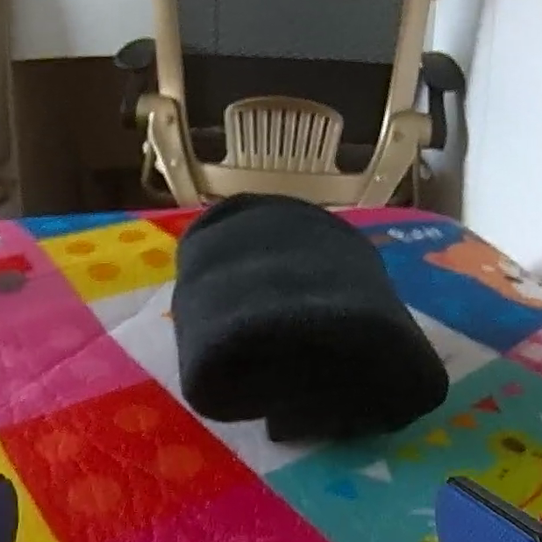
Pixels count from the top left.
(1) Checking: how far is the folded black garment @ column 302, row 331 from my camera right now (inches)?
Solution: Measured from the camera, the folded black garment @ column 302, row 331 is 11.0in away.
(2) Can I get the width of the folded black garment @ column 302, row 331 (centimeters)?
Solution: The folded black garment @ column 302, row 331 is roughly 10.7cm across.
